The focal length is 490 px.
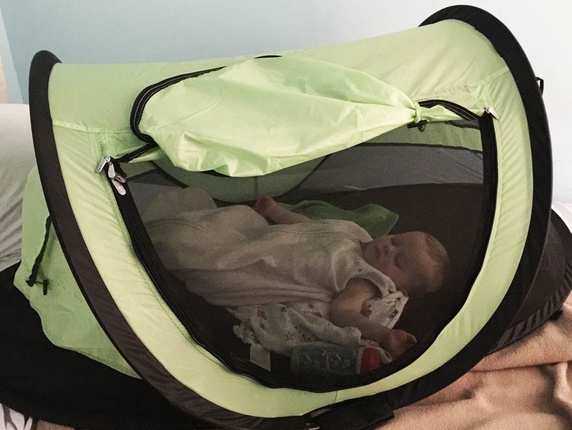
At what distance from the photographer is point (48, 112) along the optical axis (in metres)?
0.74

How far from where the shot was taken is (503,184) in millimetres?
812

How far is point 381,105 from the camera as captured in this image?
0.74m

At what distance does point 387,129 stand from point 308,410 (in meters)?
0.54

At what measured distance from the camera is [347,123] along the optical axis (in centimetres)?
70

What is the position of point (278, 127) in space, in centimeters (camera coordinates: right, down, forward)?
(-1, -13, 72)

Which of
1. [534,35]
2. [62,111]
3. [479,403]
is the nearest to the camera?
[62,111]

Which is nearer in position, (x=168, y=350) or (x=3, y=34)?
(x=168, y=350)

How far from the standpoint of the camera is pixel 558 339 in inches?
38.4

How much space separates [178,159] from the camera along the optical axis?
2.19 feet

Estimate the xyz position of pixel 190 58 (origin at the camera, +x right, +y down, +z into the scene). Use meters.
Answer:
(-0.28, -0.46, 1.44)

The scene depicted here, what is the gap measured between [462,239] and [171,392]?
548mm

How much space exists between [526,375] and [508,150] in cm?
47

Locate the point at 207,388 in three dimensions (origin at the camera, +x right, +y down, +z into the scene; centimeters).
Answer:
(-13, 30, 84)

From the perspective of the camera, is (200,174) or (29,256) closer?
(200,174)

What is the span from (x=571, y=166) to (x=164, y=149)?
54.3 inches

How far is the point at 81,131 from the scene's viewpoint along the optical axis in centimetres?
74

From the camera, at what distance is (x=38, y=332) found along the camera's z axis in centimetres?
102

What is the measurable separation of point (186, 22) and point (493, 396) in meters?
1.21

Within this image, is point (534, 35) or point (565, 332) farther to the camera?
point (534, 35)

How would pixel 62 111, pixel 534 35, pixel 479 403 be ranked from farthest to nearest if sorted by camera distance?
pixel 534 35
pixel 479 403
pixel 62 111

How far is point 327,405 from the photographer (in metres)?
0.92

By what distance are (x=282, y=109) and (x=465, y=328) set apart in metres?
0.51
